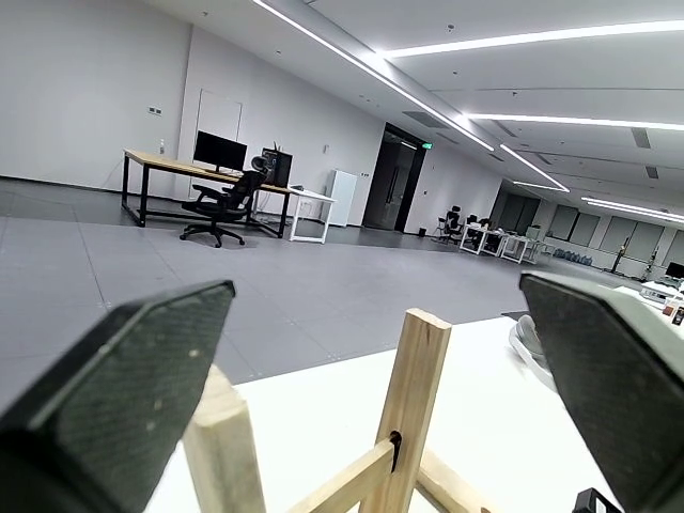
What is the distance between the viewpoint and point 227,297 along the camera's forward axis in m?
0.087

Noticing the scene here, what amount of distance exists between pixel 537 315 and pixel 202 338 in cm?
8.4

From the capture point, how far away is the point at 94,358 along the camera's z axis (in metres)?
0.046

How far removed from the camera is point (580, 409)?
7.0 centimetres

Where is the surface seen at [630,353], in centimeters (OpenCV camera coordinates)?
(4.9, 1.4, 5.7)

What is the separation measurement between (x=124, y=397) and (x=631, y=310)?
9.0 centimetres

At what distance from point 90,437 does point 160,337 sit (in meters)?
0.018

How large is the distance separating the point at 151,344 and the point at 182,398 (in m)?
0.015

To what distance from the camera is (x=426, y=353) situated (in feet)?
0.579

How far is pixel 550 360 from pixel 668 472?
0.034 meters

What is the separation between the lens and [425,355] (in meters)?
0.177

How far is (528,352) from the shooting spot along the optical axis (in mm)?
687

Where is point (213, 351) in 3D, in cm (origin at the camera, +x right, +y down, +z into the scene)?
(-3.5, 1.9, 8.0)

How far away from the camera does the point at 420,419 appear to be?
18.1 centimetres

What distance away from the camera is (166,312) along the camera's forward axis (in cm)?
6.1

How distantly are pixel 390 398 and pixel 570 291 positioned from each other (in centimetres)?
14.2

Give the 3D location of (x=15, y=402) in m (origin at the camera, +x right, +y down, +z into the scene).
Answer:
(-0.043, 0.016, 0.040)

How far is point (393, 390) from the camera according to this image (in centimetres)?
19.2
